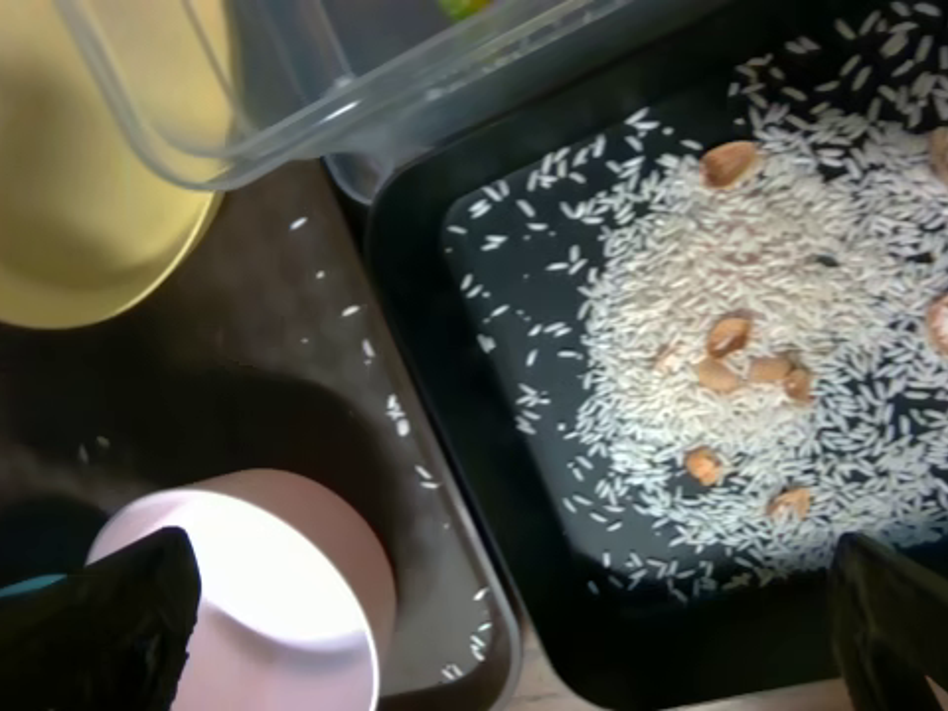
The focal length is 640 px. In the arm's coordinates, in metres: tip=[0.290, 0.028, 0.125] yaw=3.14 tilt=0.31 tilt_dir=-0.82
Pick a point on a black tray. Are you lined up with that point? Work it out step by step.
Black tray: at (648, 652)
Where the gripper would land: (588, 377)
Error right in the image: about 0.025 m
Error up in the image: about -0.096 m
Image right, in the arm's axes = (cos(yaw), sin(yaw)) = (cos(3.14), sin(3.14)) = (-1.000, 0.002)
Image up, in the arm's axes = (-sin(yaw), cos(yaw)) = (-0.002, -1.000)
Move = error right * image right + error up * image up = 0.025 * (-1.000, 0.002) + (-0.096) * (-0.002, -1.000) = (-0.025, 0.096) m
Goal = tip + move = (0.290, 0.028) + (-0.025, 0.096) = (0.265, 0.124) m
Distance to move = sqrt((-0.025)^2 + 0.096^2) = 0.099 m
Lined up (within 0.02 m)? 0.099 >= 0.02, so no
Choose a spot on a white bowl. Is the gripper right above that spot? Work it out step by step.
White bowl: at (297, 609)
Where the gripper would land: (588, 377)
Error right in the image: about -0.121 m
Error up in the image: about -0.109 m
Image right, in the arm's axes = (cos(yaw), sin(yaw)) = (cos(3.14), sin(3.14)) = (-1.000, 0.002)
Image up, in the arm's axes = (-sin(yaw), cos(yaw)) = (-0.002, -1.000)
Move = error right * image right + error up * image up = -0.121 * (-1.000, 0.002) + (-0.109) * (-0.002, -1.000) = (0.121, 0.109) m
Goal = tip + move = (0.290, 0.028) + (0.121, 0.109) = (0.411, 0.137) m
Distance to move = sqrt(0.121^2 + 0.109^2) = 0.163 m
Lined up (within 0.02 m)? 0.163 >= 0.02, so no
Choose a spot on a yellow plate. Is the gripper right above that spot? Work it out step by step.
Yellow plate: at (38, 226)
Where the gripper would land: (588, 377)
Error right in the image: about -0.222 m
Error up in the image: about 0.052 m
Image right, in the arm's axes = (cos(yaw), sin(yaw)) = (cos(3.14), sin(3.14)) = (-1.000, 0.002)
Image up, in the arm's axes = (-sin(yaw), cos(yaw)) = (-0.002, -1.000)
Move = error right * image right + error up * image up = -0.222 * (-1.000, 0.002) + 0.052 * (-0.002, -1.000) = (0.222, -0.052) m
Goal = tip + move = (0.290, 0.028) + (0.222, -0.052) = (0.512, -0.024) m
Distance to move = sqrt(0.222^2 + (-0.052)^2) = 0.228 m
Lined up (within 0.02 m)? 0.228 >= 0.02, so no
